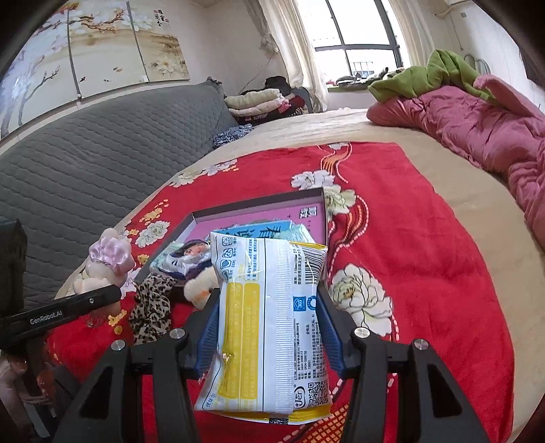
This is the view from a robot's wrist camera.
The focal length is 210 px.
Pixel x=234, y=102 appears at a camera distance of 1603mm.
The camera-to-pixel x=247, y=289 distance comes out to 100mm.
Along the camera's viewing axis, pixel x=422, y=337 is 142mm out.
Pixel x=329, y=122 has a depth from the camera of 1065mm.
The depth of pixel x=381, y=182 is 369mm.
